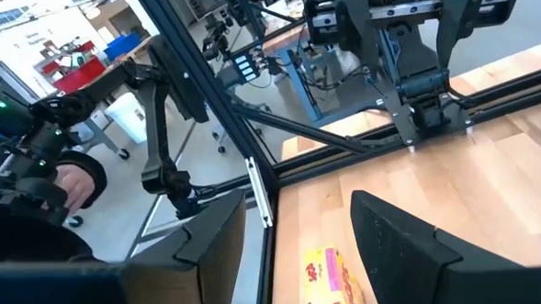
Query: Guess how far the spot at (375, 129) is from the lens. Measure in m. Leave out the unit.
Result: 0.68
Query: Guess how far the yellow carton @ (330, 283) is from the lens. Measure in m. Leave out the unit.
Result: 0.33
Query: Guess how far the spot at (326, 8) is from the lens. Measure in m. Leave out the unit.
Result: 0.30
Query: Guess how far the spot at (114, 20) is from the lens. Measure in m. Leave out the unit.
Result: 5.06
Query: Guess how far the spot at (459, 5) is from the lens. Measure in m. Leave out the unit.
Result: 0.25
